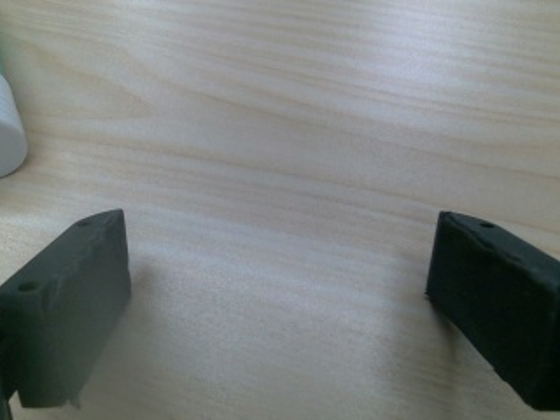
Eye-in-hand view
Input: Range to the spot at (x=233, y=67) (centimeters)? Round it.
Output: Approx. 15cm
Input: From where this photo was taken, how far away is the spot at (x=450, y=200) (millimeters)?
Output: Approx. 131mm
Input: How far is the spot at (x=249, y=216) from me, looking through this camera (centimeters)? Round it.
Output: Approx. 12cm
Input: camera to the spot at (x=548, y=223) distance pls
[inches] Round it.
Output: Approx. 5in
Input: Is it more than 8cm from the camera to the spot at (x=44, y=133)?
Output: Yes
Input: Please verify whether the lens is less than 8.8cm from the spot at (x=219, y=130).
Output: No
